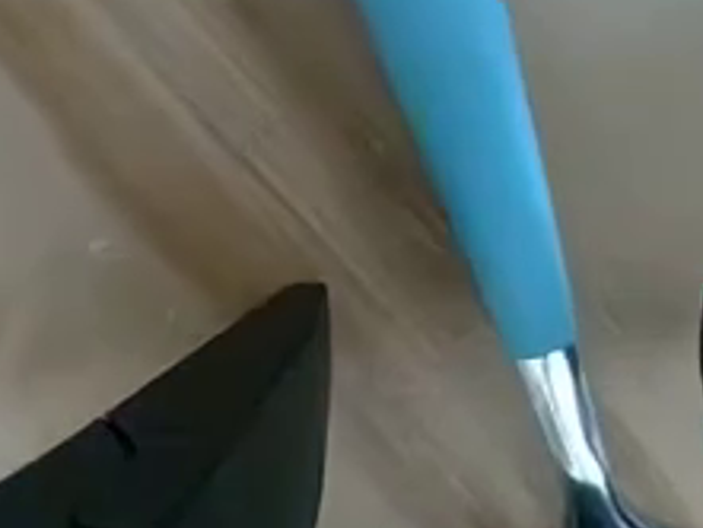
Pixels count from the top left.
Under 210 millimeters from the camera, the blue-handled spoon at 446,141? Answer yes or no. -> Yes.
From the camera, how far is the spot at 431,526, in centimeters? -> About 12.0 centimeters from the camera.
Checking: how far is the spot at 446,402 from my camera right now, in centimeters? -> Depth: 11.5 centimeters.
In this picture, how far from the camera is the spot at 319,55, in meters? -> I'd estimate 0.103 meters.
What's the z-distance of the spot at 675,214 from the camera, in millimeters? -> That's 108 millimeters.
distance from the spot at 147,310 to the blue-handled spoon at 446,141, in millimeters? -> That's roughly 37 millimeters.
